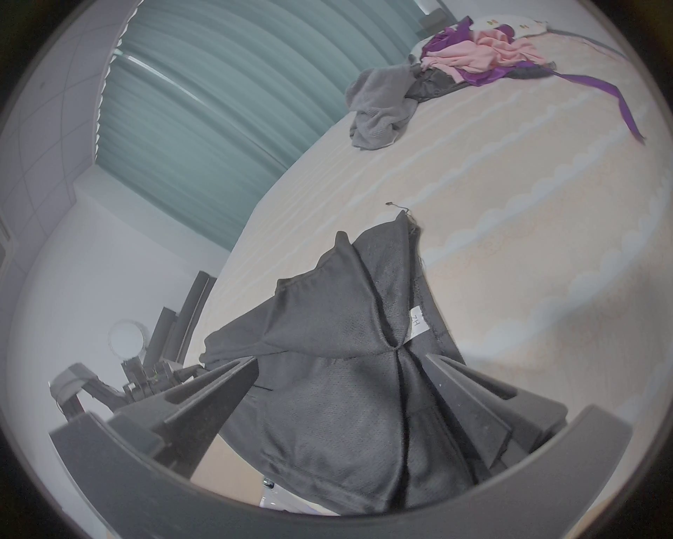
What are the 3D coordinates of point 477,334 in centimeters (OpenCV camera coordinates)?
(8.5, 4.0, 8.9)

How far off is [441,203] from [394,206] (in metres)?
0.056

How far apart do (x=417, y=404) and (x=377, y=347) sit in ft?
0.143

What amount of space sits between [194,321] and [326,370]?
2.304 meters

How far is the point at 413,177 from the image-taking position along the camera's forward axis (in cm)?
19.8

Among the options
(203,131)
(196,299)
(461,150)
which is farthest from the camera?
(196,299)

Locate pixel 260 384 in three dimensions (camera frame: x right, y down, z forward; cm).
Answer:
(-10.0, 15.2, 20.4)

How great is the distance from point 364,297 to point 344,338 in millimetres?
37

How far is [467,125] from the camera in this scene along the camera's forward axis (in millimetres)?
167

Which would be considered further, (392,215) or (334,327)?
(392,215)

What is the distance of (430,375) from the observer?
78 mm

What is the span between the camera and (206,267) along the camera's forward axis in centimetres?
212.9

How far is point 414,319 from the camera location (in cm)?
11.8

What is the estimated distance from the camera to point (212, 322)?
0.605m

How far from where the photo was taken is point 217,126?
1.201m

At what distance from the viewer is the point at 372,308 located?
0.136 m

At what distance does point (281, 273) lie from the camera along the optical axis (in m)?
0.332

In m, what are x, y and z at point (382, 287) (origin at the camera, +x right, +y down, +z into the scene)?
(0.038, 0.015, 0.145)

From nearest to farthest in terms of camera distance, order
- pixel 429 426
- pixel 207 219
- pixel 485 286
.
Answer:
pixel 429 426 < pixel 485 286 < pixel 207 219

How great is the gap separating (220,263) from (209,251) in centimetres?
23.2

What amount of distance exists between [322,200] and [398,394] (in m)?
0.357

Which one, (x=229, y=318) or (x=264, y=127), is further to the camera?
(x=264, y=127)

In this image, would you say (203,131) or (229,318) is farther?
(203,131)
